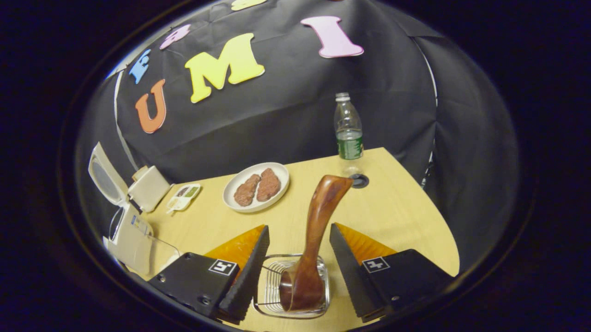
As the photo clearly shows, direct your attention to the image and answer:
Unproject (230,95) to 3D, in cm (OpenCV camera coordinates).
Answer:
(-25.0, -32.2, 46.4)

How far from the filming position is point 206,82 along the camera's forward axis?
16.58 inches

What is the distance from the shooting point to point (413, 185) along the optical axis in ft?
0.85

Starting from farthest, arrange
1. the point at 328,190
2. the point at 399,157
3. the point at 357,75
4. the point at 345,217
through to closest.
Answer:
the point at 399,157
the point at 357,75
the point at 345,217
the point at 328,190

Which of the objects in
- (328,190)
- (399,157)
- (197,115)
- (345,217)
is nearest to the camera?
(328,190)

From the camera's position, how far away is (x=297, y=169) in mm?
447

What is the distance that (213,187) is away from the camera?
1.576 feet

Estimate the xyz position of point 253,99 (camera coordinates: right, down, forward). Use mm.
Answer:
(-156, -292, 476)

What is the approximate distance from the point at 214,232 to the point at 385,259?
360 millimetres

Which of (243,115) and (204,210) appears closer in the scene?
(204,210)

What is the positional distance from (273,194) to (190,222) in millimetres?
284

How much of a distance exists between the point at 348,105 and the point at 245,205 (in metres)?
0.35

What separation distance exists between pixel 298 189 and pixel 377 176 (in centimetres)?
20.3

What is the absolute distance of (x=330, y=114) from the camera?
1.660 feet

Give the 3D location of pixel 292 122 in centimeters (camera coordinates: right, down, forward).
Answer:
(-1.1, -19.7, 52.8)

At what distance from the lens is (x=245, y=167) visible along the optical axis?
63.8 cm

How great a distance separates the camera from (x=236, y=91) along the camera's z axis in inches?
18.08

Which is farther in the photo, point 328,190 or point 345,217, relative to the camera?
point 345,217

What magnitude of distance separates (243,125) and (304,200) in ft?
1.34

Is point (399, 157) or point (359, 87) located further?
point (399, 157)

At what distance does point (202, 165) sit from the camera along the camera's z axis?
626 millimetres

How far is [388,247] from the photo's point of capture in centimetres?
8.1

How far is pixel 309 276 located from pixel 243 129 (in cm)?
57.1
